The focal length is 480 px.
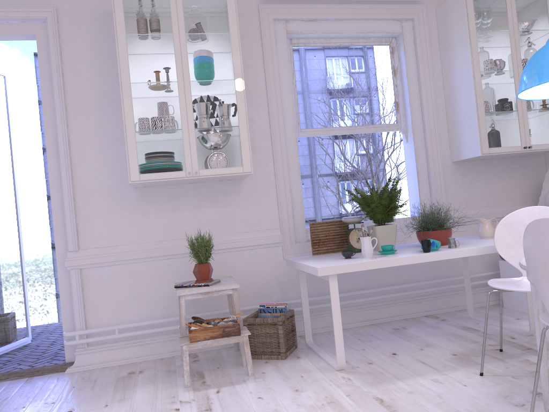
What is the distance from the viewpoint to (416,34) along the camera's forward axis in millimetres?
4025

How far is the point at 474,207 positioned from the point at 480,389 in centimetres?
210

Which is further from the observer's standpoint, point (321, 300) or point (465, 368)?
point (321, 300)

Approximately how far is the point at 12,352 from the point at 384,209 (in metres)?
3.30

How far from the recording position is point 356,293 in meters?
3.75

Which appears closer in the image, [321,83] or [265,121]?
[265,121]

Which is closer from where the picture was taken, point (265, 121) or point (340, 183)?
point (265, 121)

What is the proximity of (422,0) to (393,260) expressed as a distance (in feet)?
7.86

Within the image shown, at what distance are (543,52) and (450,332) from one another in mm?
1950

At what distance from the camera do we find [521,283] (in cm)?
263

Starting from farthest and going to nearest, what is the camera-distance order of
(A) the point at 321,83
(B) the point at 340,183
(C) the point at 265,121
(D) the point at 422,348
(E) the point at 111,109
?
(B) the point at 340,183 → (A) the point at 321,83 → (C) the point at 265,121 → (E) the point at 111,109 → (D) the point at 422,348

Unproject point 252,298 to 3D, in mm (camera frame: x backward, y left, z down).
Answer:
(-3627, 170, 706)

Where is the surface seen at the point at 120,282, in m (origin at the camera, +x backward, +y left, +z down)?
(-3.42, 1.11, 0.55)

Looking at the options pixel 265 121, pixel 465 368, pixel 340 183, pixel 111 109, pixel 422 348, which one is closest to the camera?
pixel 465 368

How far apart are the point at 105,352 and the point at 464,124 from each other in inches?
128

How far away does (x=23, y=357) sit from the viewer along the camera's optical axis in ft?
12.5

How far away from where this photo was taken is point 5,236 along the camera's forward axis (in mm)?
4045

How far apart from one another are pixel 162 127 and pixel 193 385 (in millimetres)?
1627

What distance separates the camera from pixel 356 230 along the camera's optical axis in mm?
2972

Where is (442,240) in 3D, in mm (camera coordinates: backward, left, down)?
(-3189, -1124, 232)

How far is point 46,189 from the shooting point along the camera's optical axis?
21.1ft

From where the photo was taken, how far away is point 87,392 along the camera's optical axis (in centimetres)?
283

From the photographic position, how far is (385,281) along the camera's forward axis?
12.7ft
